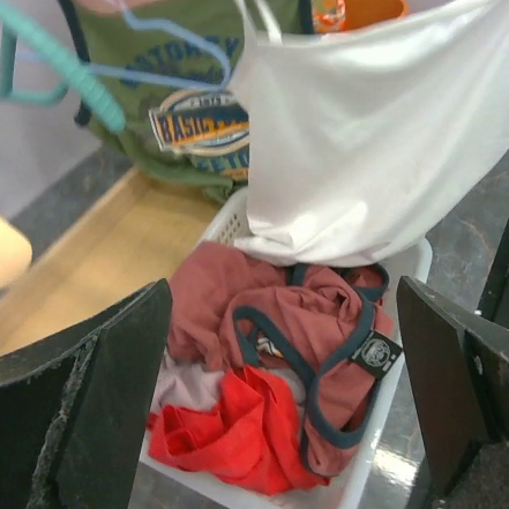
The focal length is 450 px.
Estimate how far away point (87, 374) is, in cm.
9.0
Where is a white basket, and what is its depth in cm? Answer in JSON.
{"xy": [202, 480], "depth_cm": 38.2}
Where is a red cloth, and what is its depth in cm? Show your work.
Pixel: (242, 442)
Endpoints: (177, 468), (298, 419)
Size in the image = sqrt((298 - 177)**2 + (468 - 419)**2) = 131 px
Real size ~ 11.5 cm
Distance from the camera = focal length * real size / size in the image = 450 * 11.5 / 131 = 39.5 cm
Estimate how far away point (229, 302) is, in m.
0.491
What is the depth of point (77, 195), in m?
0.764
